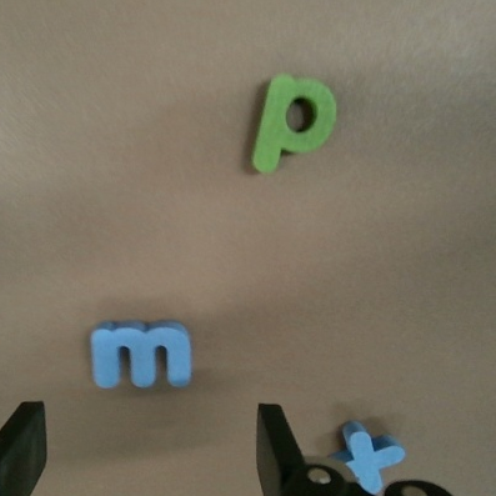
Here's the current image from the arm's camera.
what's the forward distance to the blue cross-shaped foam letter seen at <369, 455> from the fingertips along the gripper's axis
It's 2.5 centimeters.

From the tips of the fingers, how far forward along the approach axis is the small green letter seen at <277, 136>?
It's 0.8 centimeters.

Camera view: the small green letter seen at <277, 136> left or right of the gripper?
Looks like right.

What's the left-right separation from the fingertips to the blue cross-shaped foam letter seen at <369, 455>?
Looks like 8.5 centimeters to the right.

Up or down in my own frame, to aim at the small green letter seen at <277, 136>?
Up, in the camera frame.

